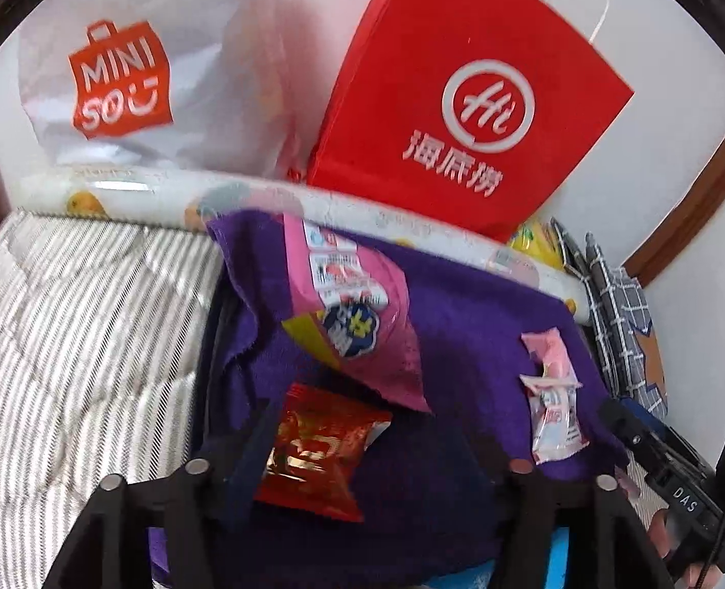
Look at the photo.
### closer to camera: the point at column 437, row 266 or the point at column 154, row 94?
The point at column 154, row 94.

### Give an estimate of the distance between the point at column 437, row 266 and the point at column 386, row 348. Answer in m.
~0.120m.

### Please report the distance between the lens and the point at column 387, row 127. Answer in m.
~0.231m.

